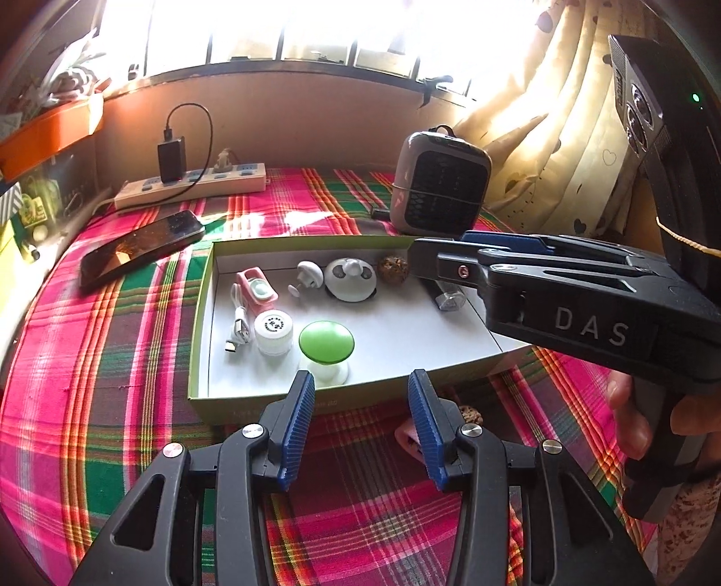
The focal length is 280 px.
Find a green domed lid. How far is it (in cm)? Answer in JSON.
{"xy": [326, 342], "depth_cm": 16.0}
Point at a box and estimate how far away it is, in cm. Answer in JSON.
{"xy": [399, 330], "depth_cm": 22.3}
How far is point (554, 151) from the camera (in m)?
0.523
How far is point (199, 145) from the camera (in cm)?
40.5
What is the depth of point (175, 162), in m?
0.304
